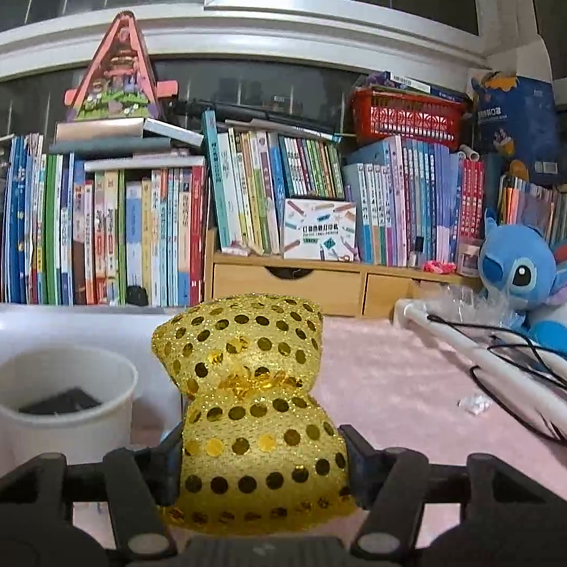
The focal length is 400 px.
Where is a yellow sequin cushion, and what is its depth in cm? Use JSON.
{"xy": [250, 338], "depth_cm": 13.6}
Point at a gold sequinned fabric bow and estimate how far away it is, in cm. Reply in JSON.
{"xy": [265, 453], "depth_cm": 10.8}
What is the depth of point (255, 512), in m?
0.101
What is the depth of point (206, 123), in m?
0.567
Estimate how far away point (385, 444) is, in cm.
28.6
